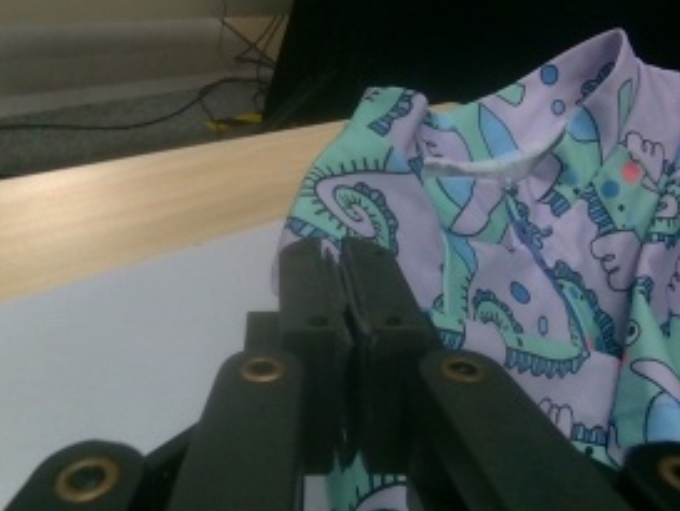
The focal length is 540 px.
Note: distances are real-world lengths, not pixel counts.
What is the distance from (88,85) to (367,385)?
1674 millimetres

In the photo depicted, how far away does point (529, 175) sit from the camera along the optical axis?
0.708 feet

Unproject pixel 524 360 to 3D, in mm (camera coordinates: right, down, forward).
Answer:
(58, 33, 179)

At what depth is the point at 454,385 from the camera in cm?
7.1

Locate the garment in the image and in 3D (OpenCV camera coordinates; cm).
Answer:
(571, 238), at (8.6, -0.7, 21.2)

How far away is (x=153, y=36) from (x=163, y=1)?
1.573 feet

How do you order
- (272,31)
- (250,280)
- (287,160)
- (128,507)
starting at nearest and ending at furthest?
(128,507) → (250,280) → (287,160) → (272,31)

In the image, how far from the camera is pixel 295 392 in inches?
2.67

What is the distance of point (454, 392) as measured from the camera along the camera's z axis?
6.9 centimetres

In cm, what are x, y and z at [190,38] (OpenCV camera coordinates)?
(-54.3, -78.7, 190.3)

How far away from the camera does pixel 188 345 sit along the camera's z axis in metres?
0.232

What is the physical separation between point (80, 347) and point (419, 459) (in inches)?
7.11

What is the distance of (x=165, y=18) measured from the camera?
1.422 m

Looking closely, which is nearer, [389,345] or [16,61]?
[389,345]

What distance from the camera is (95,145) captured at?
1325 millimetres

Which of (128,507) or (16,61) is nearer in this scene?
(128,507)

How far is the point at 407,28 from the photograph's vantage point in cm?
131.2

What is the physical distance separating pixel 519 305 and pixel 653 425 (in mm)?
54
